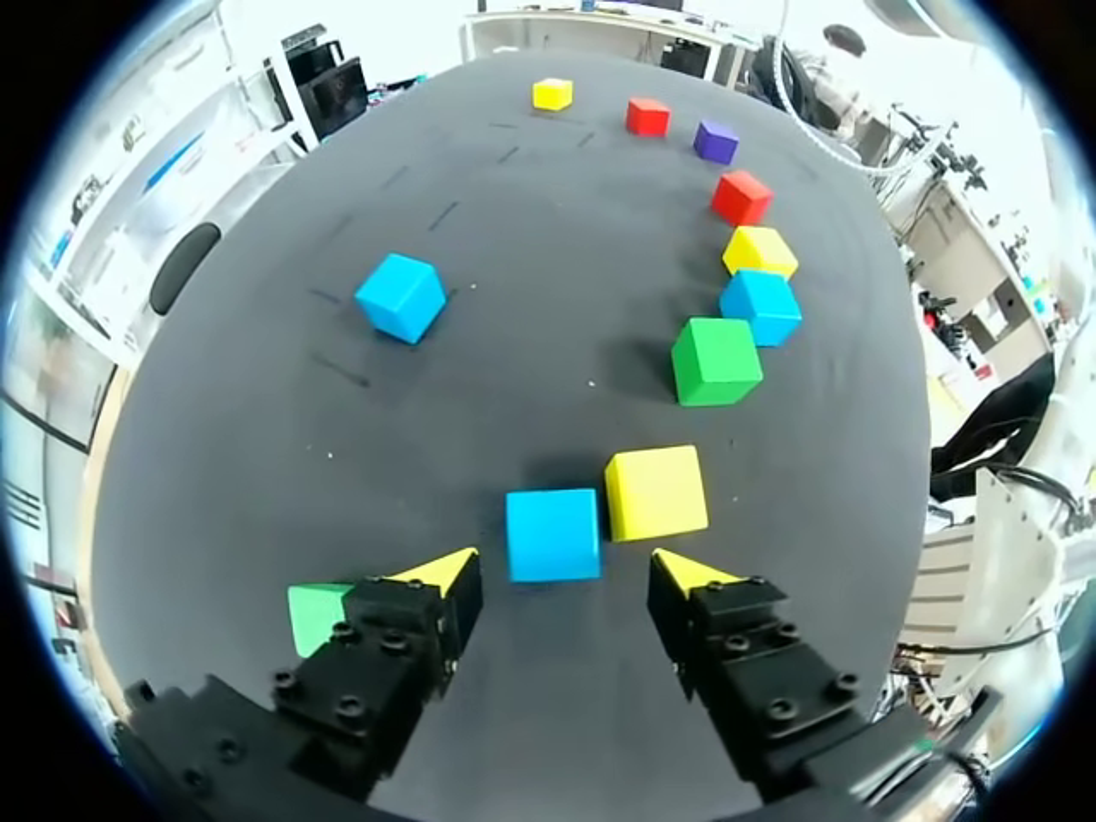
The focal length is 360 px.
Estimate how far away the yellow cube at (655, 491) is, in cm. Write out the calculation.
True span ≈ 3.0 cm
Edge pixels: (651, 450), (660, 537)
Span in pixels = √((660 − 651)² + (537 − 450)²) = 87 px
Distance = focal length × true span ÷ span in pixels = 360 × 3.0 ÷ 87 = 12.4 cm
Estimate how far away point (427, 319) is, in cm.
16.7
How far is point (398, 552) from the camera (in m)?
0.134
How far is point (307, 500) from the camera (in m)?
0.139
